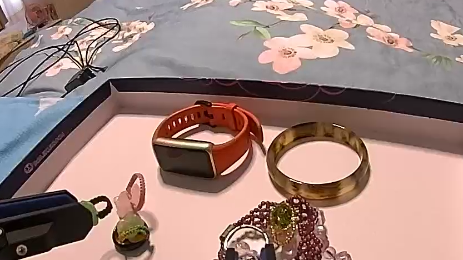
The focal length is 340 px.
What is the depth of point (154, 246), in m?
0.183
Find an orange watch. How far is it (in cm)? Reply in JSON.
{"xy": [189, 157], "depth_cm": 20.5}
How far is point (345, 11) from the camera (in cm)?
62.7
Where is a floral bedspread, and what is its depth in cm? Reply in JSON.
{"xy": [384, 6], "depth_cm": 66.9}
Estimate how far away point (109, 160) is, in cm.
24.7
